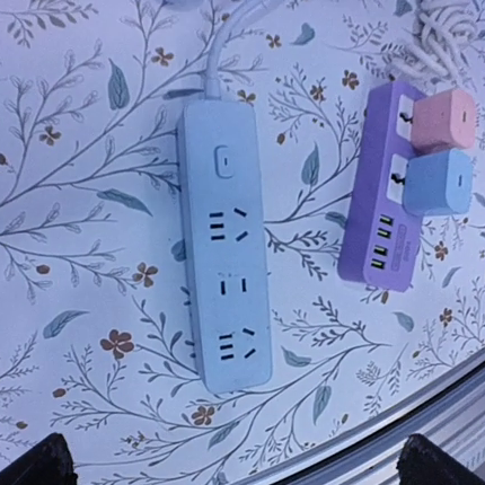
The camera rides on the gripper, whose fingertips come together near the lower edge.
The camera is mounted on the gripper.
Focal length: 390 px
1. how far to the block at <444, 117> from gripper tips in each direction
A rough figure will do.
right 14 cm, up 8 cm, forward 18 cm
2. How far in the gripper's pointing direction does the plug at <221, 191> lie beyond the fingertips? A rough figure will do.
about 15 cm
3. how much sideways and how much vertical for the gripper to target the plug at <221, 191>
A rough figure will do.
left 1 cm, up 3 cm
